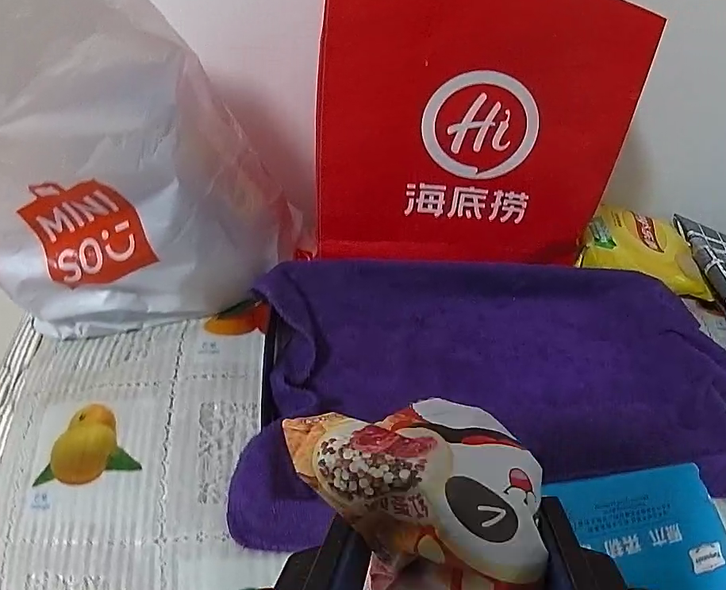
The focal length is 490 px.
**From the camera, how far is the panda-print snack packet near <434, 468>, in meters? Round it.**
0.09

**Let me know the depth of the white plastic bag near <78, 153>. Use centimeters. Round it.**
25

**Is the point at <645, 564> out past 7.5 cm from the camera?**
yes

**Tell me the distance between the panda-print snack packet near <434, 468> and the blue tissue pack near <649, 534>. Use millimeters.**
178

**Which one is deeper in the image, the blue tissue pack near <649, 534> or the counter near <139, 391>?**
counter

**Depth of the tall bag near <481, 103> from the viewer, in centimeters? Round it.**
31

